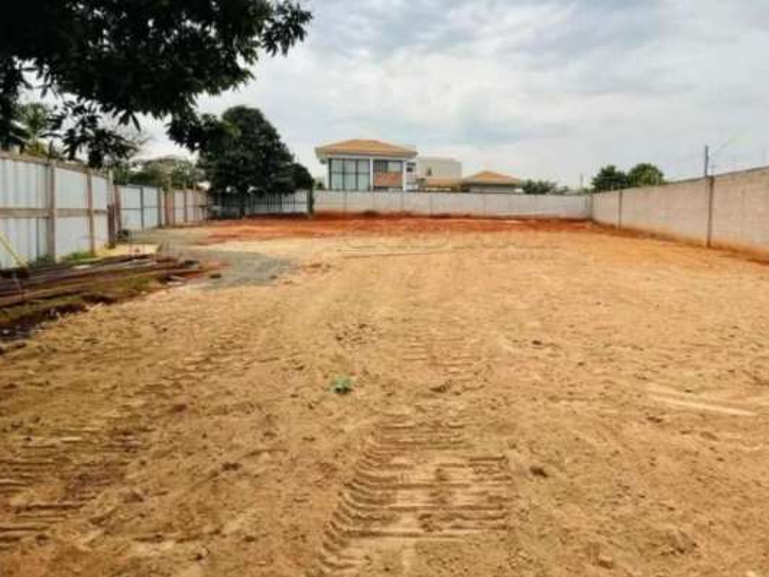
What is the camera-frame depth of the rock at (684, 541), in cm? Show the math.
Opposite edges: (670, 530), (691, 552)
Actual span parallel to the image plane: about 11.4 cm
Span in pixels = sqrt((691 - 670)^2 + (552 - 530)^2) = 30 px
Focal length: about 530 px
Distance = focal length * actual span / span in pixels = 530 * 11.4 / 30 = 201.4 cm
